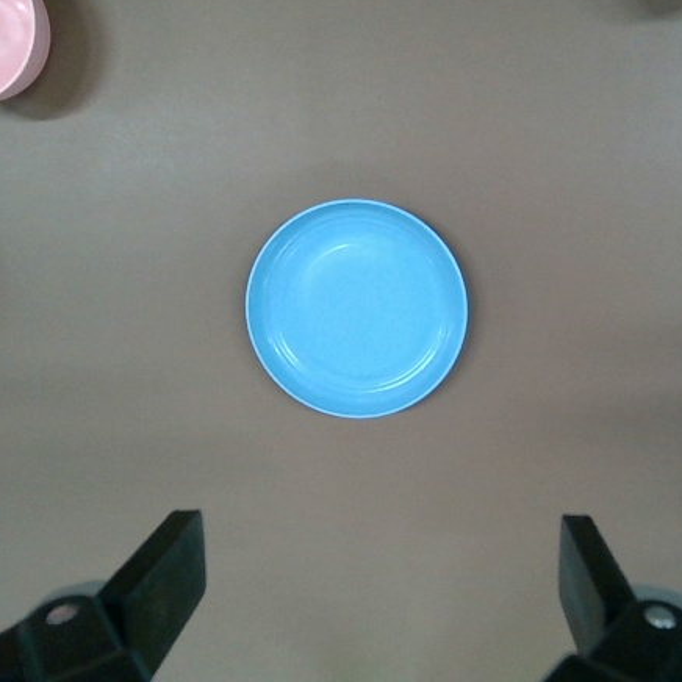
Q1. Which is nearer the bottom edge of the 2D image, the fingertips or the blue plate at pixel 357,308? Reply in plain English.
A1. The fingertips are nearer the bottom of the 2D image than the blue plate at pixel 357,308.

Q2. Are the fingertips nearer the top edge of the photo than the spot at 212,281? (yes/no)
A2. No.

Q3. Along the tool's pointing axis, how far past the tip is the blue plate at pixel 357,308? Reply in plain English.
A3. The blue plate at pixel 357,308 lies ahead of the gripper tips, along the gripper axis, by 40.3 centimetres.

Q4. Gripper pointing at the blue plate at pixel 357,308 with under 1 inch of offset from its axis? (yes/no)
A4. No

